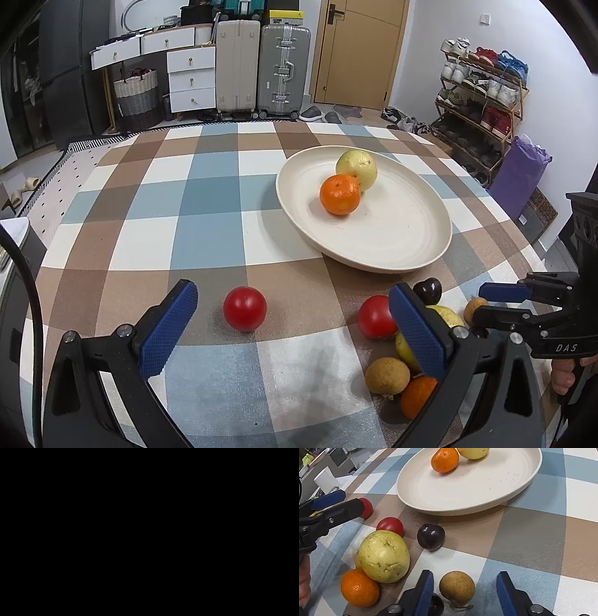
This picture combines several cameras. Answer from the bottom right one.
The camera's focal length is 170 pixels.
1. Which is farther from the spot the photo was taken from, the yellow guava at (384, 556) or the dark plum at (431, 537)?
The dark plum is the farther one.
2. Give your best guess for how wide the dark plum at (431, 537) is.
That'd be about 2.8 centimetres.
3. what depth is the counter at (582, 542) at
It's roughly 13.7 centimetres from the lens.
